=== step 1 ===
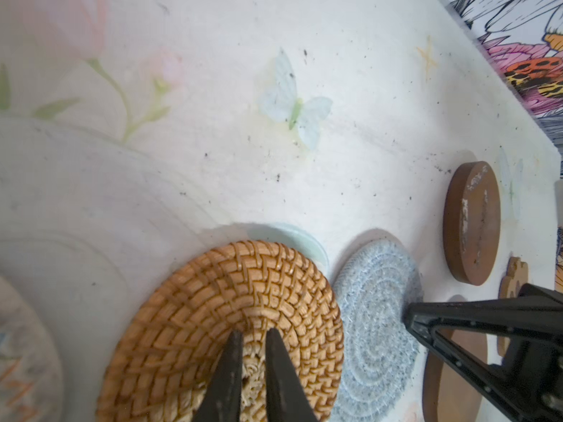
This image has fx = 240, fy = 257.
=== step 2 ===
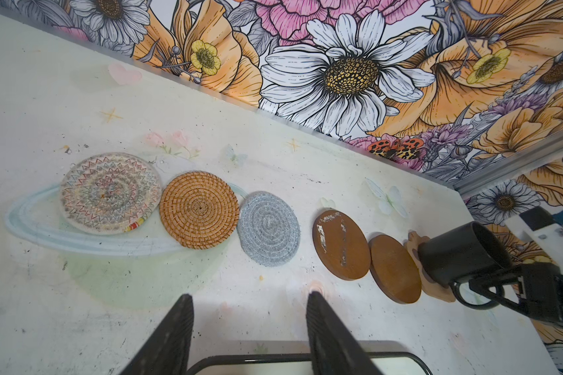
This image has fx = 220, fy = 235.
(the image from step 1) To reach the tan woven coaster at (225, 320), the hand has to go left.
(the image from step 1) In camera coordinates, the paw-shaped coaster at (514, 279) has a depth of 30.5 centimetres.
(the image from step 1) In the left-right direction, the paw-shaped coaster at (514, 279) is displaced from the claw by 33.0 centimetres to the right.
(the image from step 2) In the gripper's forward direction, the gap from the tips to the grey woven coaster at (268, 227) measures 20.7 centimetres.
